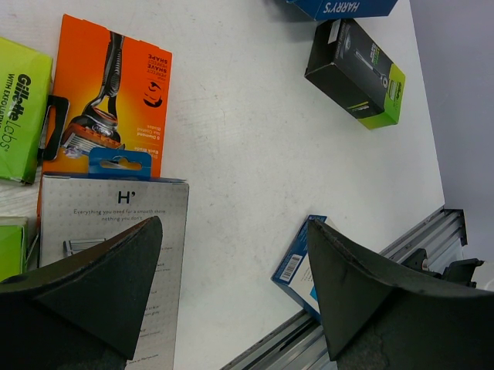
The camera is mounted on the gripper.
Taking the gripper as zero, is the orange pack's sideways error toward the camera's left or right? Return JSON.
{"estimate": "left"}
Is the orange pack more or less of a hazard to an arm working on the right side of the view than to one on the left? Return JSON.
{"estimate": "less"}
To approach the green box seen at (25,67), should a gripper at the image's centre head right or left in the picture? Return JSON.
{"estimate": "left"}
